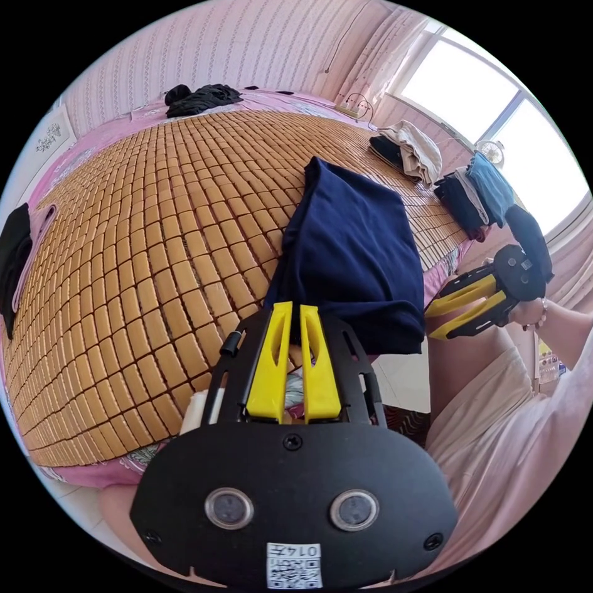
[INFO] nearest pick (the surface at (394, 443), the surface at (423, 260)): the surface at (394, 443)
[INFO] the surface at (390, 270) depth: 9 inches
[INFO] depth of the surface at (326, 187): 9 inches
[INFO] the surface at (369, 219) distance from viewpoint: 11 inches
